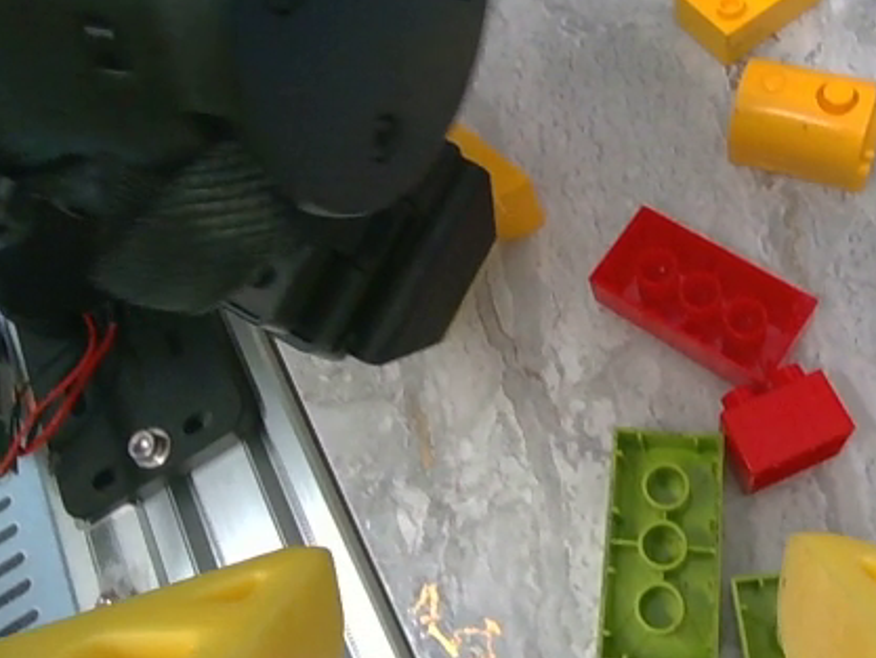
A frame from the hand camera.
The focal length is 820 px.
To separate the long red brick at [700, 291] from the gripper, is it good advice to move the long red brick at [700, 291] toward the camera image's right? yes
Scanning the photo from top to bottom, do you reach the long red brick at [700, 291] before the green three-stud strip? yes
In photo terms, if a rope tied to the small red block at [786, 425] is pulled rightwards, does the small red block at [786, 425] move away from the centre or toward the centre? away from the centre
